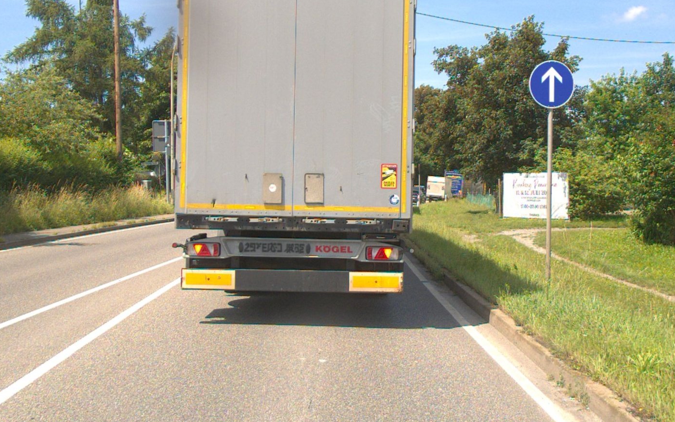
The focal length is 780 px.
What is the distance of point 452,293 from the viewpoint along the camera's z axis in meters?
11.3

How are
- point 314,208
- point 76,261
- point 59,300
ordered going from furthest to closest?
point 76,261 > point 59,300 > point 314,208

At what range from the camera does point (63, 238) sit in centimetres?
1981

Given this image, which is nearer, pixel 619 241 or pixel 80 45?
pixel 619 241

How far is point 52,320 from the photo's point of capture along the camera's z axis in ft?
27.9

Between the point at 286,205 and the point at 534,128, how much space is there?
95.2 ft

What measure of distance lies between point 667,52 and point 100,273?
40.9 metres

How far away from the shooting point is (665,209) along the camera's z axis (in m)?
20.7

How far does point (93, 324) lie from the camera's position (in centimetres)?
828

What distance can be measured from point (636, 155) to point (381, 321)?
1436 centimetres

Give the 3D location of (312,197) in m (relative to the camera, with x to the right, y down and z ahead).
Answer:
(-0.28, -0.14, 8.52)

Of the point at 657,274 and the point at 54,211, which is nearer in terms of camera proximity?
the point at 657,274

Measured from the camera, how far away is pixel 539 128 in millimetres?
35110

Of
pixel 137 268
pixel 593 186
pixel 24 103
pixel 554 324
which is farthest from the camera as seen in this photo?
pixel 593 186

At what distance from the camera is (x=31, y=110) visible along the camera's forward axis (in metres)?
26.6

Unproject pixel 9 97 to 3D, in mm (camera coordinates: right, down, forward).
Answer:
(-11293, -3693, 26607)

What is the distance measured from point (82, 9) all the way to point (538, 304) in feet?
128

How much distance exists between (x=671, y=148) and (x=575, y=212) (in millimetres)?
12460

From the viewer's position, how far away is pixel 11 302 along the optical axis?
383 inches

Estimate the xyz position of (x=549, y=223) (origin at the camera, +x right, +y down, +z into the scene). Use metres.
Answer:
(8.01, 0.43, 29.67)

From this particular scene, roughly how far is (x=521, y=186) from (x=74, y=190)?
1757cm

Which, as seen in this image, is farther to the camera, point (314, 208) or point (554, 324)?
point (314, 208)

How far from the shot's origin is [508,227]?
95.0ft
